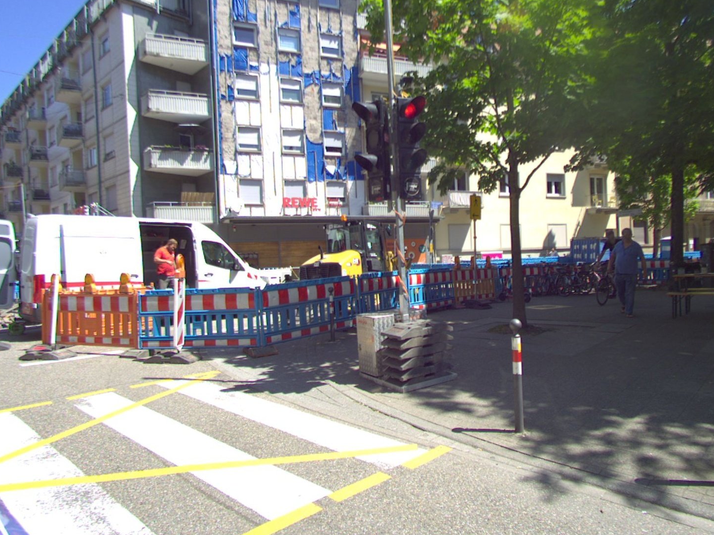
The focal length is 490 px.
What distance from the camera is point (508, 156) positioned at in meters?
8.67

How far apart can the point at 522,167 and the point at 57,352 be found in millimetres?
8240

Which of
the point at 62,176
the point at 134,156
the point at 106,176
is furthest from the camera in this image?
the point at 62,176

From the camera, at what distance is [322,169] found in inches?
1095

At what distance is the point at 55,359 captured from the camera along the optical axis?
26.7 ft

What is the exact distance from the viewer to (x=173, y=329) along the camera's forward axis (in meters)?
11.9

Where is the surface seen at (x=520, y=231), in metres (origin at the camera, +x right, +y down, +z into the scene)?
(10.96, -2.32, 32.36)

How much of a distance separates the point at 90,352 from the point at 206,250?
4011mm

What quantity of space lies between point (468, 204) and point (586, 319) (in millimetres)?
20829

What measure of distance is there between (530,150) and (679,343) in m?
3.65

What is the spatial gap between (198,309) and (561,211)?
100 feet

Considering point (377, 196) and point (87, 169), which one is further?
point (87, 169)

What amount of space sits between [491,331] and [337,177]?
67.0 feet

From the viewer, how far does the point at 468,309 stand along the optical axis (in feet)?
41.1

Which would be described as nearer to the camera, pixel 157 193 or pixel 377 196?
pixel 157 193

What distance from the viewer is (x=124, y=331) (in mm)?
10047

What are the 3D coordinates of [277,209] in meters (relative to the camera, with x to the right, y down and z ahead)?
(-4.29, -3.05, 26.89)

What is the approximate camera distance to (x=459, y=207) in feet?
101

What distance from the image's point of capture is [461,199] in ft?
97.3

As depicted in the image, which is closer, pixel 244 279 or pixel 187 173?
pixel 244 279

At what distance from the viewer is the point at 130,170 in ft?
84.4

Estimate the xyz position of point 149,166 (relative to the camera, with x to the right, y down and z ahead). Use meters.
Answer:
(-10.57, -5.02, 25.69)

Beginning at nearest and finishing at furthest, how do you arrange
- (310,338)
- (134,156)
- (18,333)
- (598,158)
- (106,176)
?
(310,338), (18,333), (598,158), (134,156), (106,176)
